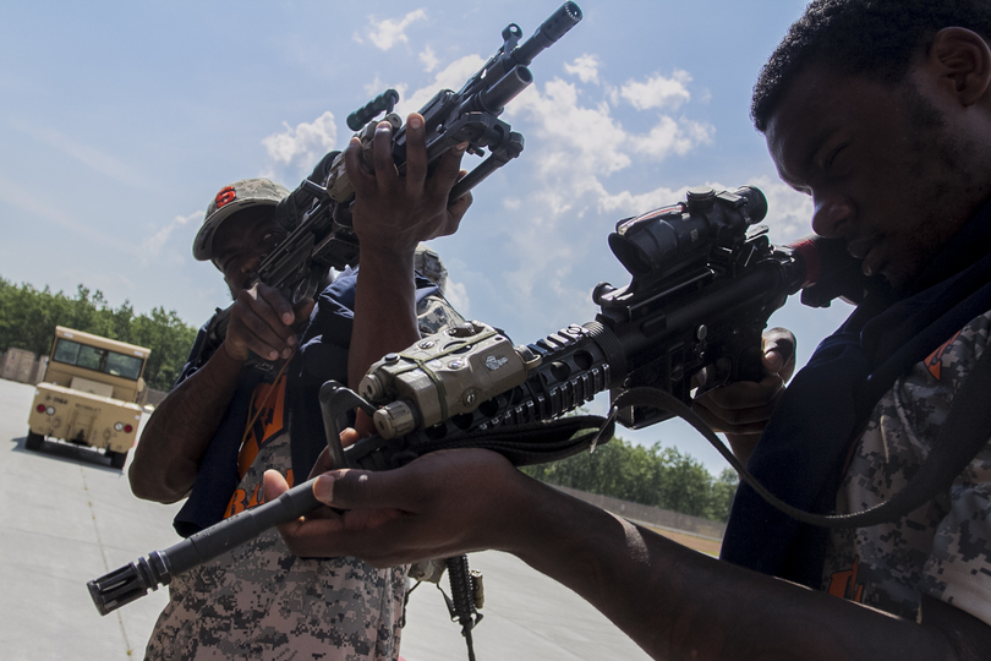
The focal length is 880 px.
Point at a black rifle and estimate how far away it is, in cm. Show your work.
Location: (559, 371)
Edges: (88, 585), (835, 242)
Span in the image = sqrt((835 - 88)^2 + (585 - 242)^2) = 822 px
Physical span: about 62.0 cm
Depth = focal length * physical span / span in the image = 880 * 62.0 / 822 = 66.4 cm
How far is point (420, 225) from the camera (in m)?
0.813
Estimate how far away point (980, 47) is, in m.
0.577
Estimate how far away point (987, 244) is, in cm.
57.8
